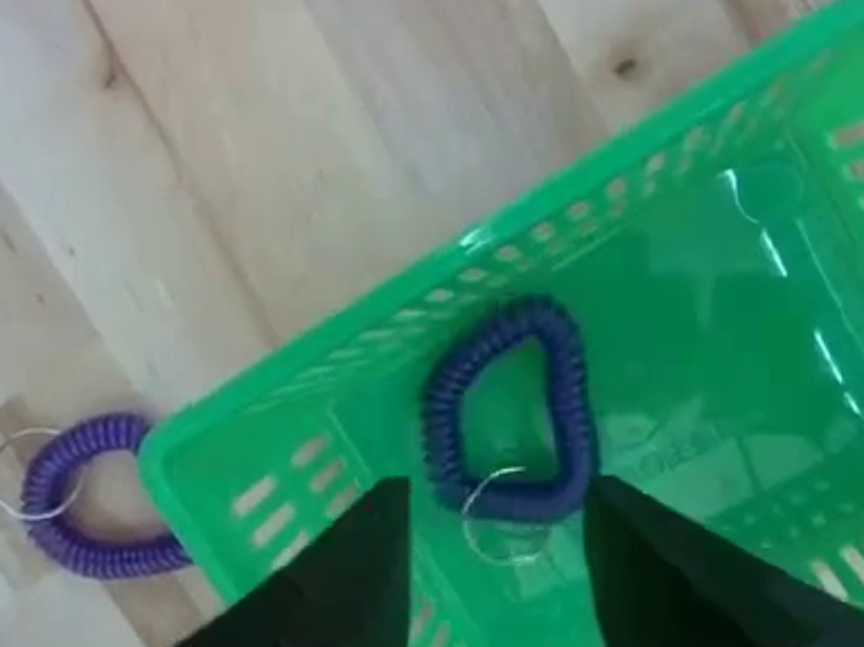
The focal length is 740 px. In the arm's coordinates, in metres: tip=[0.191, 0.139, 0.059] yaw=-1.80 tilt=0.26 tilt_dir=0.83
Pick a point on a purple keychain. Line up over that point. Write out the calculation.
Purple keychain: pixel (508, 429)
Going straight down, the gripper lands at: (548, 408)
Offset right in the picture: about -0.010 m
Offset up in the picture: about -0.007 m
Picture right, in the arm's axes = (cos(yaw), sin(yaw)) = (cos(-1.80), sin(-1.80)) = (-0.227, -0.974)
Picture up, in the arm's axes = (-sin(yaw), cos(yaw)) = (0.974, -0.227)
Move = offset right * picture right + offset up * picture up = -0.010 * (-0.227, -0.974) + (-0.007) * (0.974, -0.227) = (-0.005, 0.011) m
Goal = tip + move = (0.191, 0.139) + (-0.005, 0.011) = (0.186, 0.150) m
Distance to move = sqrt((-0.005)^2 + 0.011^2) = 0.012 m
Already lined up (within 0.02 m)? 0.012 < 0.02, so yes
